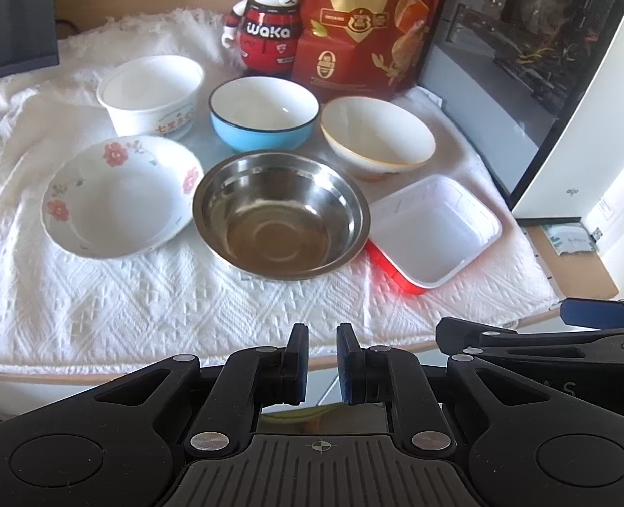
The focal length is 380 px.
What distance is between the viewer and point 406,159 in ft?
1.566

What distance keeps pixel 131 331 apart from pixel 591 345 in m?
0.332

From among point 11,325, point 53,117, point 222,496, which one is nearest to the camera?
point 222,496

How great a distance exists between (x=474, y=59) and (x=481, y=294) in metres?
0.369

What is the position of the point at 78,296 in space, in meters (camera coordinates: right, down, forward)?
(-0.227, 0.043, 0.311)

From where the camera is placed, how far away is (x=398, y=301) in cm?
36.9

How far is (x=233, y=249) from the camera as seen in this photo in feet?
1.234

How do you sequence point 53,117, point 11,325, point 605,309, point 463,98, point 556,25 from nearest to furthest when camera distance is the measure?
point 605,309 < point 11,325 < point 556,25 < point 53,117 < point 463,98

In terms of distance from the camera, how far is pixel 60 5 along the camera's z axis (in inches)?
17.39

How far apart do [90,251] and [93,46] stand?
389mm

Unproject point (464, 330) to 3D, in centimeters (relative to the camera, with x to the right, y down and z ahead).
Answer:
(7.4, 3.8, 16.9)

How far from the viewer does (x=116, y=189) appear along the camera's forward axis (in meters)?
0.395

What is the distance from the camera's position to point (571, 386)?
9.6 cm

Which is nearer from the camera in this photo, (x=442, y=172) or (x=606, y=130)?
(x=606, y=130)

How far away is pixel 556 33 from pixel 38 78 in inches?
29.04

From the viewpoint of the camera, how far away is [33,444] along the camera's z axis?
4.9cm

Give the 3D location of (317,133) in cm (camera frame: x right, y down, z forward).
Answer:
(0.7, -17.6, 53.0)

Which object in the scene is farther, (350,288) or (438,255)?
(438,255)

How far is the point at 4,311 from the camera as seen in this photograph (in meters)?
0.277

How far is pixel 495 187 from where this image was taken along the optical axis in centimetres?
46.6

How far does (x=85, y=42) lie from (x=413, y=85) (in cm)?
59.8

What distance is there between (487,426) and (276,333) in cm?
27.8

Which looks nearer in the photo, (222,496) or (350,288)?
(222,496)
